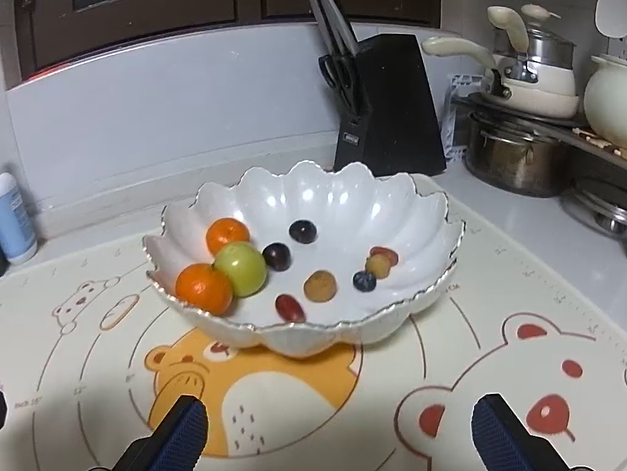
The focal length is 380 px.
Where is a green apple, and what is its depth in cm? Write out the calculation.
Location: (239, 260)
Endpoints: (226, 245), (259, 289)
Apparent span = √((259 - 226)² + (289 - 245)²) = 55 px
Real span ≈ 4.9 cm
Depth = focal length × real span / apparent span = 380 × 4.9 / 55 = 33.9 cm
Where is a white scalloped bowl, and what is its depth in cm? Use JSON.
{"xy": [356, 209], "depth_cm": 43.1}
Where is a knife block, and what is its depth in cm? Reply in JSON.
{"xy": [393, 134], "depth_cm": 52.5}
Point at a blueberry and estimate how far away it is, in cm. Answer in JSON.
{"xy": [365, 282], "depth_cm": 34.2}
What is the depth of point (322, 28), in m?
0.454
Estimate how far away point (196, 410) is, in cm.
10.5
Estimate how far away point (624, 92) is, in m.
0.354
